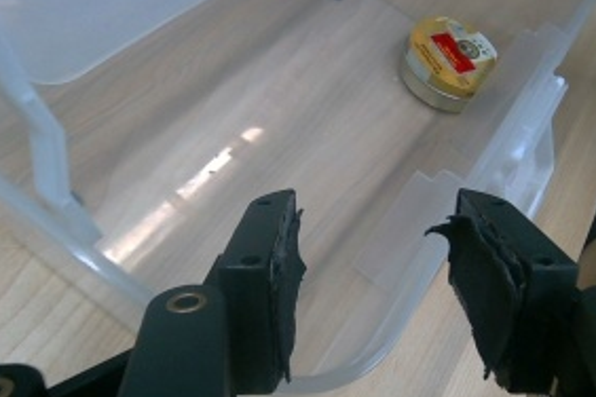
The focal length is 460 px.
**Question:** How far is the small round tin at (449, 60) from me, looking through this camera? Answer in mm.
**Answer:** approximately 310 mm

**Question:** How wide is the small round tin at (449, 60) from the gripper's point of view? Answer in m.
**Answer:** approximately 0.056 m

